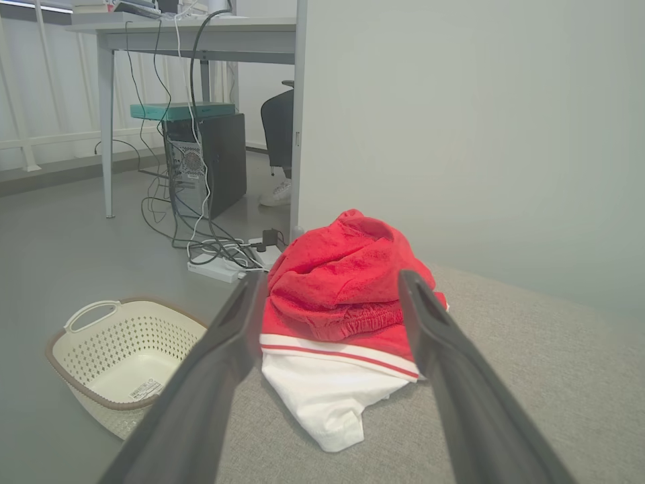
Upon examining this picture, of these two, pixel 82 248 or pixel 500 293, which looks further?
pixel 82 248

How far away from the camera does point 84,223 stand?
153.5 cm

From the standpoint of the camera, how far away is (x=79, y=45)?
201.1cm

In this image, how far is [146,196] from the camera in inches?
74.91

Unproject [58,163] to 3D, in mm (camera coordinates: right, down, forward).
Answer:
(-1631, -486, 2091)

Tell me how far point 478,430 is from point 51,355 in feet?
2.569

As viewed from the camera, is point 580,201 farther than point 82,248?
No

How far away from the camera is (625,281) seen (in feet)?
2.071

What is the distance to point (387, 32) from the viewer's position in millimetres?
708

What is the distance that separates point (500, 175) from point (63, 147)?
2518 mm

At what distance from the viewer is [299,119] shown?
87.3cm

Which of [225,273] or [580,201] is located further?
[225,273]

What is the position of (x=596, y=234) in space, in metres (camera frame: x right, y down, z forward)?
(0.558, -0.015, 0.634)

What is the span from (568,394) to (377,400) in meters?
0.181

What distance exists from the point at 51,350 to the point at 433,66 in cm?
94.5

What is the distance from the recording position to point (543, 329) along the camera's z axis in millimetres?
374

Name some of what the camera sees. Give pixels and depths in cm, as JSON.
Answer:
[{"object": "garment", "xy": [343, 302], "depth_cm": 27.6}]

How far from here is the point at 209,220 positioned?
160.1 centimetres
